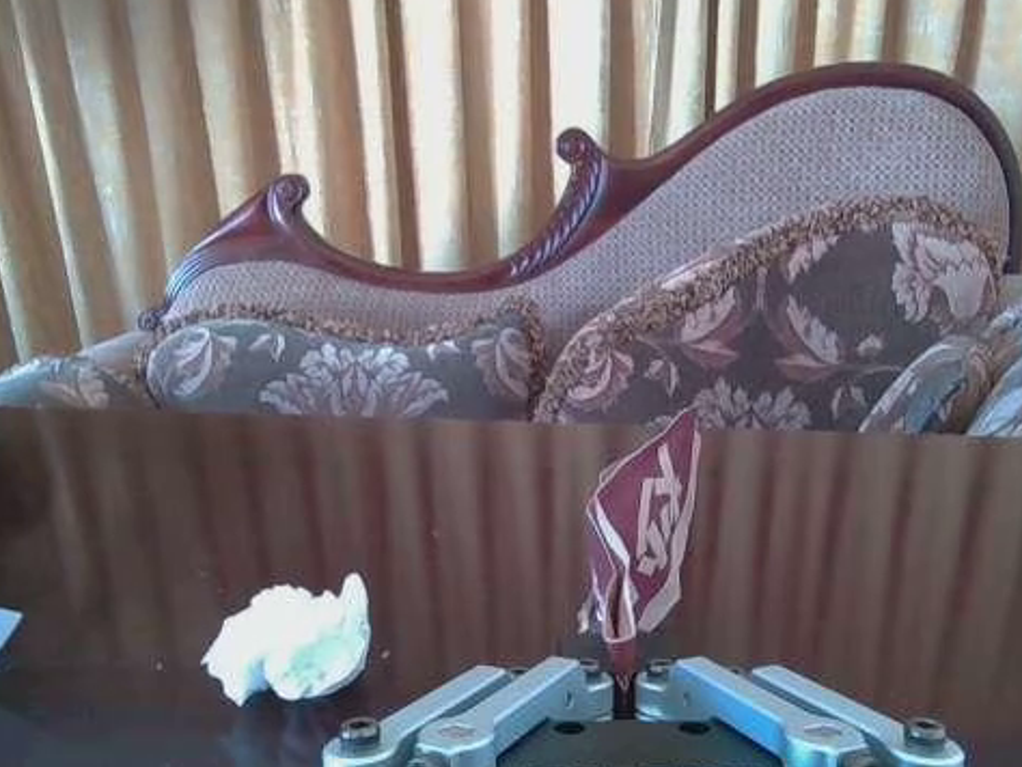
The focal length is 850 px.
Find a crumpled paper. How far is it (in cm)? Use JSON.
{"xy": [289, 638], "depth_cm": 24.3}
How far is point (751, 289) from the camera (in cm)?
133.8
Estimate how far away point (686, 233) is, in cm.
152.1
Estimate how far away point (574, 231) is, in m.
1.611
